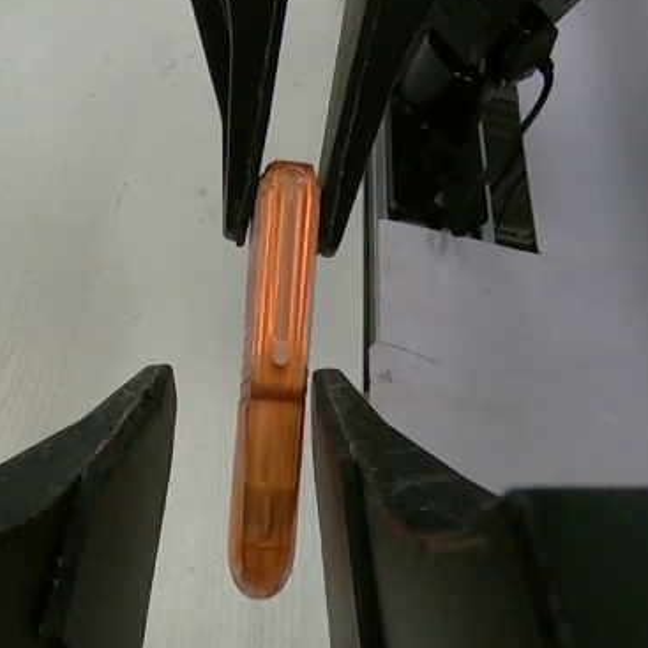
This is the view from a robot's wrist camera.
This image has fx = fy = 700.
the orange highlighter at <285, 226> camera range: 137 mm.
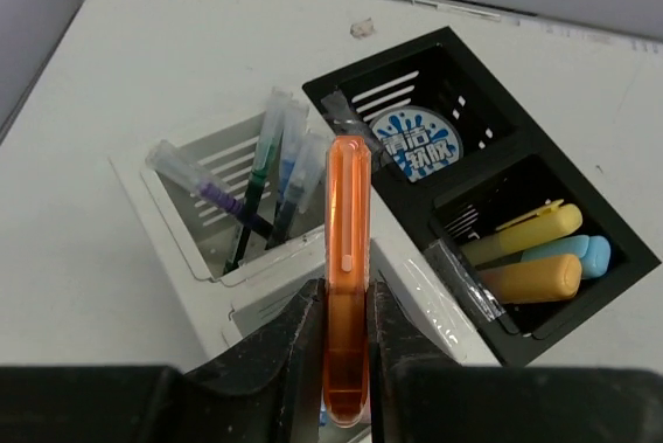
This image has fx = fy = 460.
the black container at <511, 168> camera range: 253 mm.
